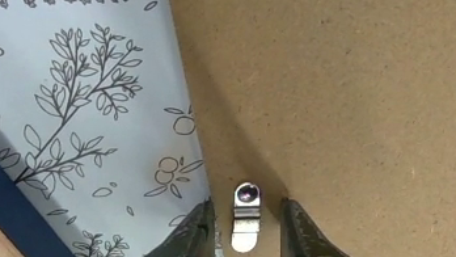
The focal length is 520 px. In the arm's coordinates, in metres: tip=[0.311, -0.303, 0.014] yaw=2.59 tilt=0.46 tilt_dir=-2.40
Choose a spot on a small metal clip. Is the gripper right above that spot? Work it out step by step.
Small metal clip: pixel (247, 197)
Going straight down, the gripper lands at: (245, 211)
Offset right in the image ≈ 0.001 m
Offset up in the image ≈ 0.004 m
Image right, in the arm's axes = (cos(yaw), sin(yaw)) = (cos(2.59), sin(2.59)) = (-0.852, 0.524)
Image up, in the arm's axes = (-sin(yaw), cos(yaw)) = (-0.524, -0.852)
Move = offset right · image right + offset up · image up = 0.001 · (-0.852, 0.524) + 0.004 · (-0.524, -0.852) = (-0.003, -0.003) m
Target = tip + move = (0.311, -0.303) + (-0.003, -0.003) = (0.308, -0.306) m
Distance to move = √((-0.003)² + (-0.003)²) = 0.004 m
Lined up (within 0.02 m)? 0.004 < 0.02, so yes
